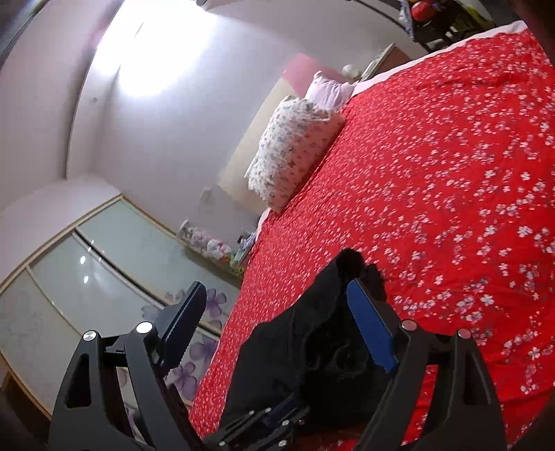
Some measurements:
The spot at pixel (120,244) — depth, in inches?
About 73.4 in.
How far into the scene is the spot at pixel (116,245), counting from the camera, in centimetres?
About 182.7 cm.
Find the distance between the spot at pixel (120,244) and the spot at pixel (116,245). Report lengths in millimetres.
About 48 mm.
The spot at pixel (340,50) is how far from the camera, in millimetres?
About 1330 mm.
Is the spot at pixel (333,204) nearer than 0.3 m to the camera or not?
No.
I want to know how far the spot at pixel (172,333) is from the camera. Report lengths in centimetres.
About 7.3 cm.
